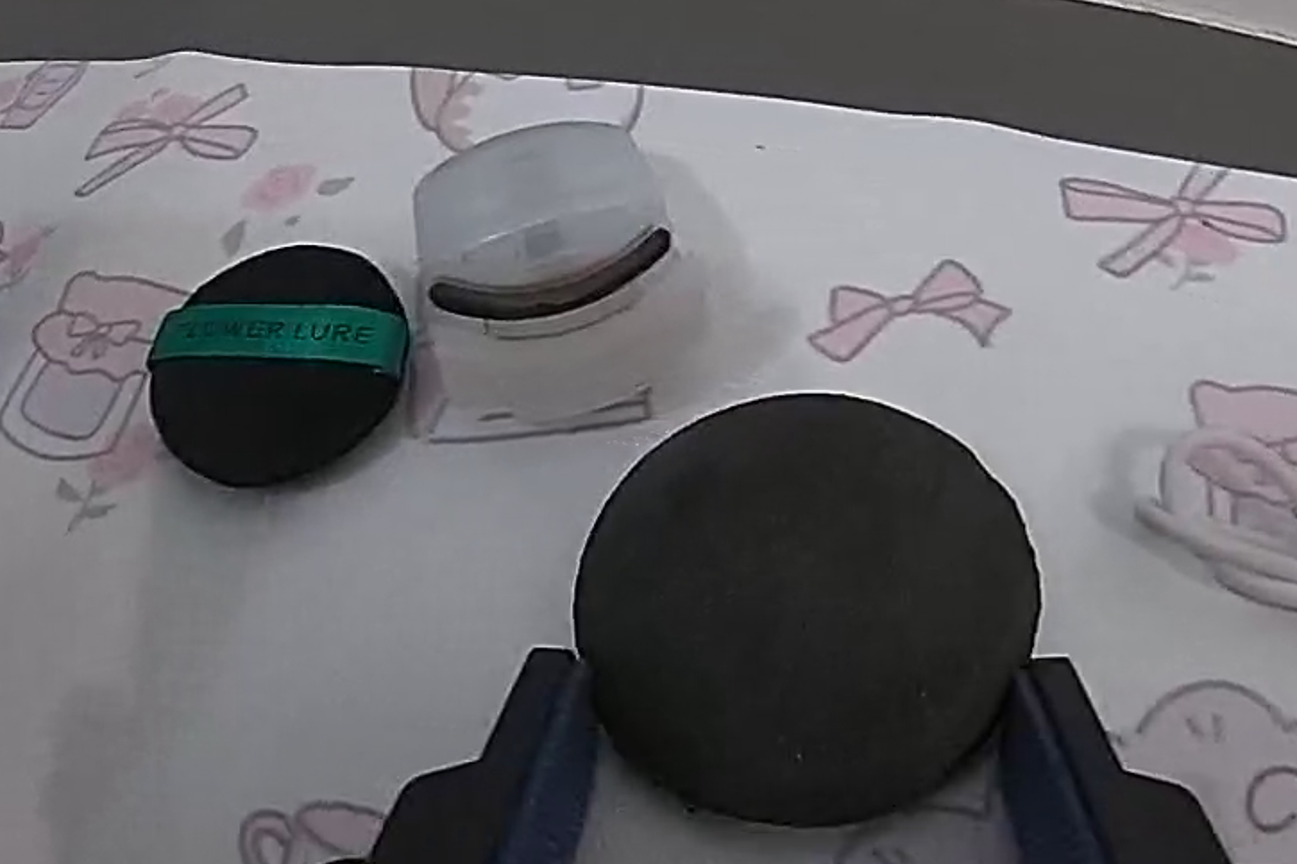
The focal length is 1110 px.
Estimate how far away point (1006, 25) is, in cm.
21.1
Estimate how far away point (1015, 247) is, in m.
0.174
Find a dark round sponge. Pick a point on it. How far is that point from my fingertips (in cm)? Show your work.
Where the fingertips would meet: at (799, 709), depth ≈ 12.9 cm
Dark round sponge: at (807, 594), depth ≈ 11.6 cm
Ahead = object depth - fingertip depth = 11.6 - 12.9 = -1.3 cm
Right of the fingertips ≈ 0.1 cm
Down from the fingertips ≈ -1.7 cm
Distance = √(ahead² + right² + down²) = √((-1.3)² + 0.1² + (-1.7)²) = 2.1 cm
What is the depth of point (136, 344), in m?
0.162
